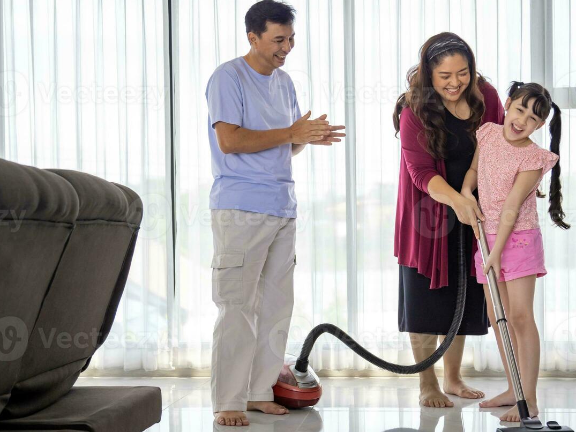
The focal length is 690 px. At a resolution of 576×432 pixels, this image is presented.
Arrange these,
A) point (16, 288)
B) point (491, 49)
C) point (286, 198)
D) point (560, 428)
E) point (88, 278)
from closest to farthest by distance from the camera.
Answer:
point (16, 288) → point (88, 278) → point (560, 428) → point (286, 198) → point (491, 49)

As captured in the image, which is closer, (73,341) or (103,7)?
(73,341)

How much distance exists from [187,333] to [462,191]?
5.60 feet

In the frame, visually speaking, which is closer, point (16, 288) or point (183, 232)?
point (16, 288)

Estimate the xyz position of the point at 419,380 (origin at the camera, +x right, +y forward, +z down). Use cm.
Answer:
(56, 292, 70)

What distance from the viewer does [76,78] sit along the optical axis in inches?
149

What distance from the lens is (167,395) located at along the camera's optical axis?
3.13m

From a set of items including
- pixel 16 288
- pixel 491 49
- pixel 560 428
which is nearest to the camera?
pixel 16 288

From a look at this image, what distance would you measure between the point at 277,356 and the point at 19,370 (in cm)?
165

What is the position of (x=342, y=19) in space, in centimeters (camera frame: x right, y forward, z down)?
(28, 358, -101)

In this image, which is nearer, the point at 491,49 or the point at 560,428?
the point at 560,428

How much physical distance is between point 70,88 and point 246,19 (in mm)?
1527

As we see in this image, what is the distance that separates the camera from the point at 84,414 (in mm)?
1262

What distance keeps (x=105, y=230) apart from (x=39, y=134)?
272 centimetres

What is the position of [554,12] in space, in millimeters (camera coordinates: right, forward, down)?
(1345, 3449, -1025)

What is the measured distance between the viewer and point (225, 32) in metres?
3.64

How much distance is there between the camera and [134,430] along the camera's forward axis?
144 cm

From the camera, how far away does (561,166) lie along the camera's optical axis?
338 cm

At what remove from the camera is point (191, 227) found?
12.0 ft

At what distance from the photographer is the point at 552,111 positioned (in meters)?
3.64

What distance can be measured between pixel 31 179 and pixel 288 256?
1818 mm

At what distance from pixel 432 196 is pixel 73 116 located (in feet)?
6.88

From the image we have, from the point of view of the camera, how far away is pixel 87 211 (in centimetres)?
121
